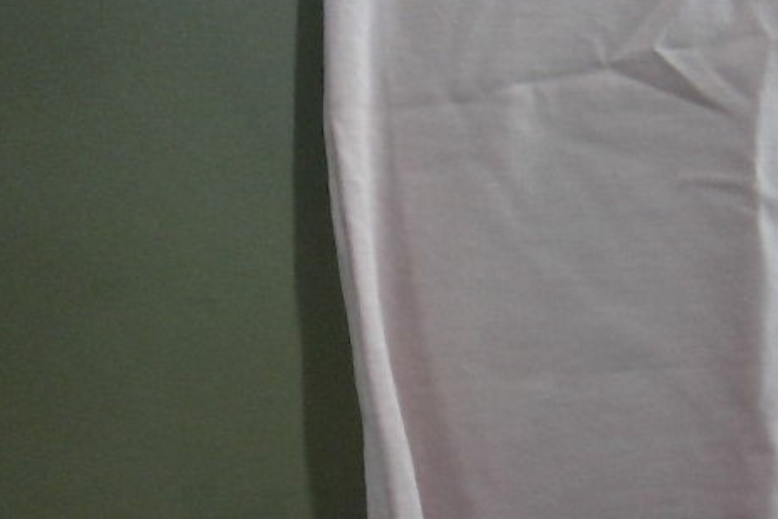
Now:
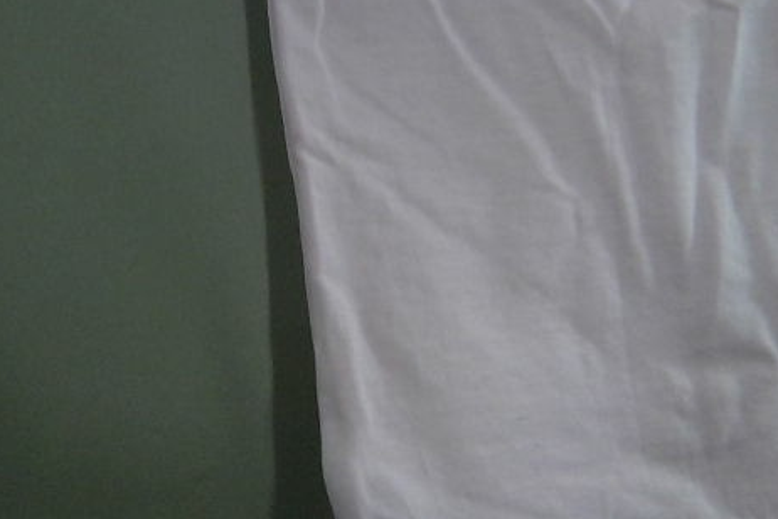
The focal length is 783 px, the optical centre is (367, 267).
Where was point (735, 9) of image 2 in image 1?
out of view
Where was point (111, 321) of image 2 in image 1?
out of view
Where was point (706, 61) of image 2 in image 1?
out of view
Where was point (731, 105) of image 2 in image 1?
out of view
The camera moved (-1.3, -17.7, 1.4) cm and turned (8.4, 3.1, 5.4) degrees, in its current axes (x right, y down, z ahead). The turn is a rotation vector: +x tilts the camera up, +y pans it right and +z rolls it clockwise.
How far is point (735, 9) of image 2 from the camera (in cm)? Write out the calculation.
In image 1: out of view, so can't triangulate
Depth ≈ 23.9 cm
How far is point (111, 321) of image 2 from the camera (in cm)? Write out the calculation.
In image 1: out of view, so can't triangulate
Depth ≈ 19.2 cm
